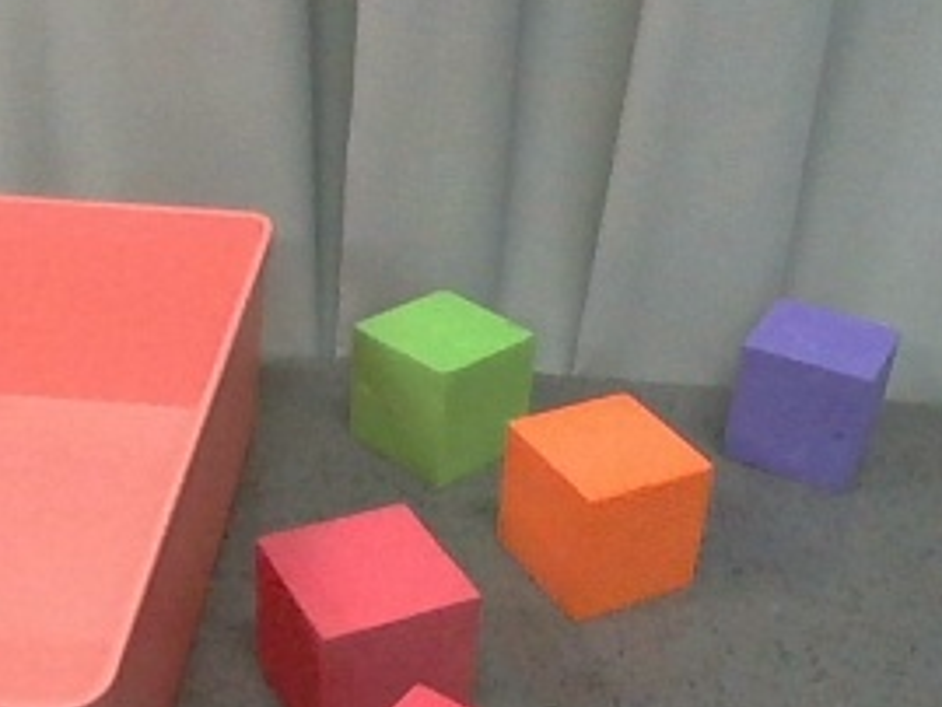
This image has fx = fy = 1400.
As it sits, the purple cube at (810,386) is 6.6cm tall.
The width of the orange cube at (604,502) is 9.5cm.
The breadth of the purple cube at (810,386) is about 6.3cm.
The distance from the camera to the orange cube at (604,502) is 53.3cm.
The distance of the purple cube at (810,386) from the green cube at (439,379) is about 17.1cm.
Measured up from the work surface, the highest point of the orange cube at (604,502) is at 6.3cm.
